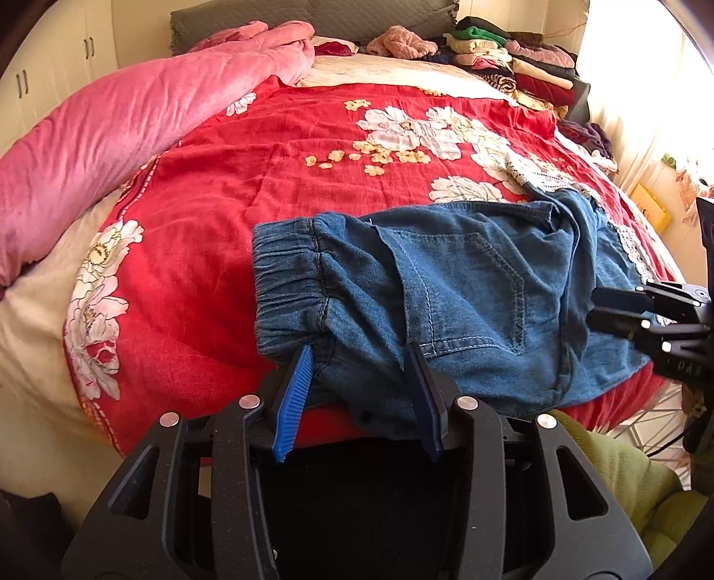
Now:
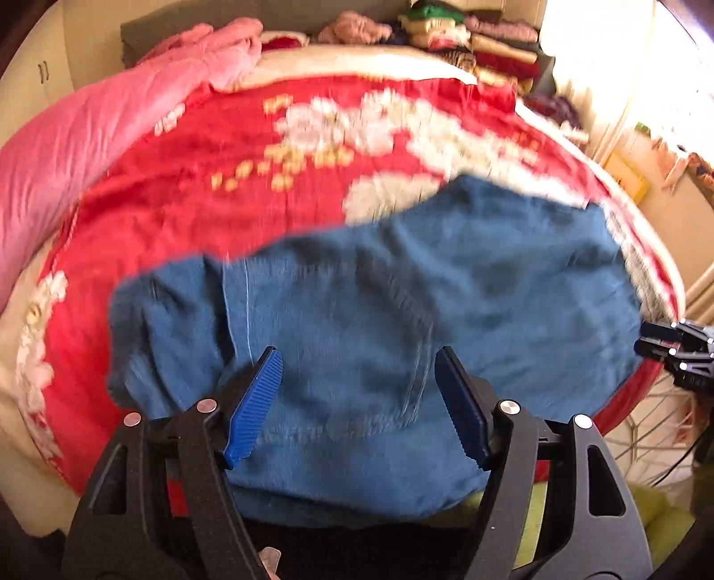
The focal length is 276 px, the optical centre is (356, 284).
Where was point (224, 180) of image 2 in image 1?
[318, 161]
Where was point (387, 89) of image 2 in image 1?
[447, 105]
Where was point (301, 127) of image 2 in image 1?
[382, 128]
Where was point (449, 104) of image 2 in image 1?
[499, 124]
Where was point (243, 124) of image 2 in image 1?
[328, 117]
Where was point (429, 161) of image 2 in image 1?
[490, 170]
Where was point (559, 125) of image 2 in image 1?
[590, 153]
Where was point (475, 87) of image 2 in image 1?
[521, 110]
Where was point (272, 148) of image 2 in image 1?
[360, 141]
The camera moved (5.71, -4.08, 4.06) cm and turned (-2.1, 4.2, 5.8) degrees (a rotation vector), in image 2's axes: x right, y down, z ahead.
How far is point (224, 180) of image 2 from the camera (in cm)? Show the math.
In image 1: (318, 161)
Lens distortion: too large to triangulate
Estimated depth ≈ 25.0 cm
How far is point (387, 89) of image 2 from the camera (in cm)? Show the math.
In image 1: (447, 105)
Lens distortion: too large to triangulate
Estimated depth ≈ 40.0 cm
